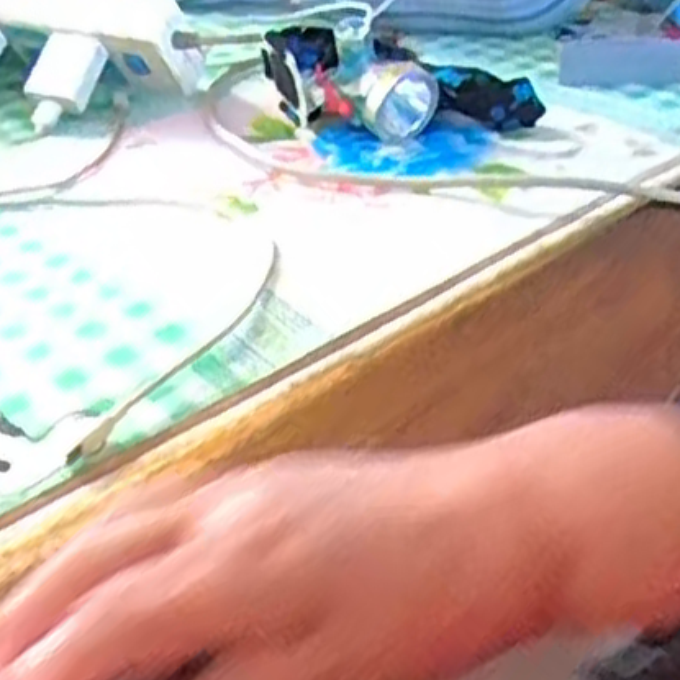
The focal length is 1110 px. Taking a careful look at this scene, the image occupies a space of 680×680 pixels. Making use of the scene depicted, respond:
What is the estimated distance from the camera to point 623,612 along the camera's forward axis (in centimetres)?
29.4

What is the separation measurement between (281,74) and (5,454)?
355 millimetres

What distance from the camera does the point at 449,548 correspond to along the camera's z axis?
0.29 metres

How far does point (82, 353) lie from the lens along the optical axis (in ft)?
1.58

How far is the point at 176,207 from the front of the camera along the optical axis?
60.7 centimetres

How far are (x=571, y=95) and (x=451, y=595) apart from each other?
20.45 inches

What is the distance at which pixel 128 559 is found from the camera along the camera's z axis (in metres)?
0.30

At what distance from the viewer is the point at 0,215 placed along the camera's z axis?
604 millimetres

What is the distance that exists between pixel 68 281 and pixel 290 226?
11.7 centimetres

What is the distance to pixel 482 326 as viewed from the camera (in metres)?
0.48

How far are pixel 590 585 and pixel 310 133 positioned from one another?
1.495 feet

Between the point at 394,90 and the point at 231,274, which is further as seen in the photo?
the point at 394,90

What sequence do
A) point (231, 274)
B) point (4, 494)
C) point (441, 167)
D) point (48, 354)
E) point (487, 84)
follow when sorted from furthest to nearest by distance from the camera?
1. point (487, 84)
2. point (441, 167)
3. point (231, 274)
4. point (48, 354)
5. point (4, 494)

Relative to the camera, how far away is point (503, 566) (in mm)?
290

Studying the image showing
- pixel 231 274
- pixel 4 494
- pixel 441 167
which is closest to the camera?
pixel 4 494

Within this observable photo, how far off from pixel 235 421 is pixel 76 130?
349mm

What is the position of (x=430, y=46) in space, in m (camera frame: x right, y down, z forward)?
(0.070, -0.229, 0.852)

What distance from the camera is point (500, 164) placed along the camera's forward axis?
63.8 cm

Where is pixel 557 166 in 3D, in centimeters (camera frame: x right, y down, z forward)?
(12.8, -10.2, 64.0)

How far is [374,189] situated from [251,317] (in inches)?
5.59

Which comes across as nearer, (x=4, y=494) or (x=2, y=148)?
(x=4, y=494)

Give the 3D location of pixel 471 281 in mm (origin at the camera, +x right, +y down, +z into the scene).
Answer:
(64, -29, 541)

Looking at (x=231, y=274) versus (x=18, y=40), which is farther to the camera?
(x=18, y=40)
